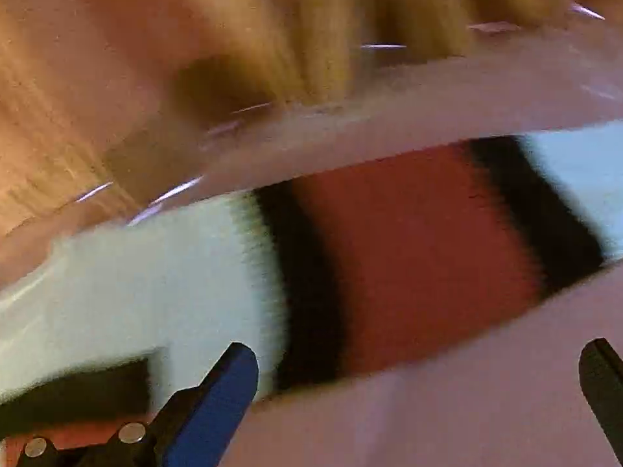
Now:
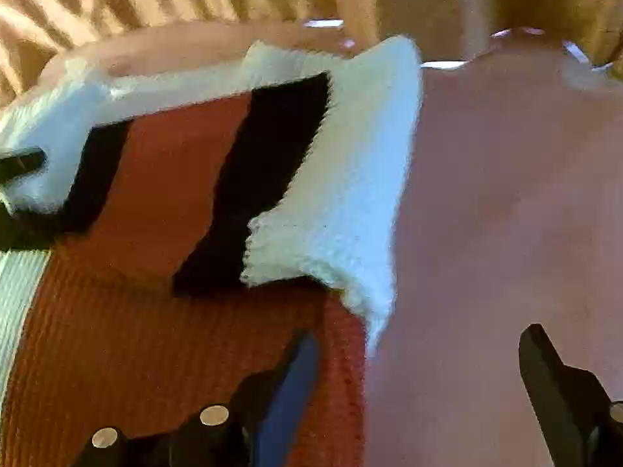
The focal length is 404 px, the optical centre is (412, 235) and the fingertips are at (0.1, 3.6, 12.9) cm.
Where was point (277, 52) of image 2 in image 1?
[71, 239]
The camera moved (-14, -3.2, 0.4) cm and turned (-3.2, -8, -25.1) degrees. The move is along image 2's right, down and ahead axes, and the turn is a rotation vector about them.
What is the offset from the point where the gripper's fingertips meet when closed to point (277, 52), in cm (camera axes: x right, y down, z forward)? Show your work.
Match in image 1: (71, 239)
Lens distortion: too large to triangulate
Depth by eye: about 28.4 cm
Right of the camera: about -10.7 cm
Down from the camera: about -14.5 cm
Offset = (right, down, depth) - fingertips = (-10.7, -14.5, 28.4) - (0.1, 3.6, 12.9) = (-10.8, -18.1, 15.5) cm
Would closing now pinch that exact spot? no
